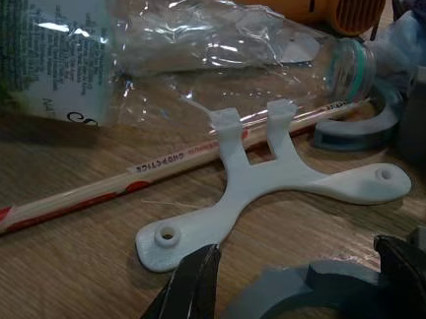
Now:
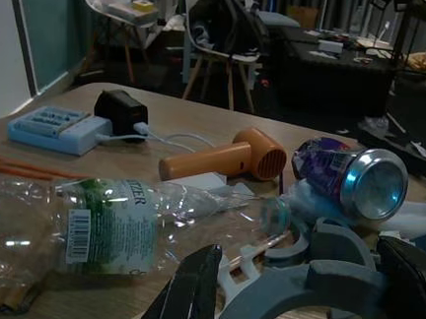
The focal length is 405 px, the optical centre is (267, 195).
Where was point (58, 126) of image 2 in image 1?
out of view
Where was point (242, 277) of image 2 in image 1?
[267, 155]
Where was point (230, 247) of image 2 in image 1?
[261, 110]
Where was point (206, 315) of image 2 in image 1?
on the gripper
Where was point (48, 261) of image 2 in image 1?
out of view
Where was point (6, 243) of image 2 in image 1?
out of view
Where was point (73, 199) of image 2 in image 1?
out of view
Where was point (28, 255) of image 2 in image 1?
out of view
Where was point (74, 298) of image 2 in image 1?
out of view
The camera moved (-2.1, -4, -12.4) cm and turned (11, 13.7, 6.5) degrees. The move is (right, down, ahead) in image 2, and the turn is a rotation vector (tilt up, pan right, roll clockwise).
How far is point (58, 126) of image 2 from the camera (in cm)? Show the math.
Same point in image 1: out of view, so can't triangulate
Depth ≈ 40.6 cm
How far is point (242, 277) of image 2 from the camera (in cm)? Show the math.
Same point in image 1: (267, 155)
Lens distortion: small
With the camera's turn undone = (267, 155) rotated by (-11, -13.7, -6.5) degrees = (168, 239)
Disparity in x = 168 − 242 = -74 px
Pixels from centre = 168 − 267 = -99 px
Depth = (focal length × move right − pixels from centre × move ahead) / disparity = (405 × (-2.1) − (-99) × (-12.4)) / (-74) = (-850.5 − 1227.6) / (-74) = -2078.1 / (-74) = 28.1 cm
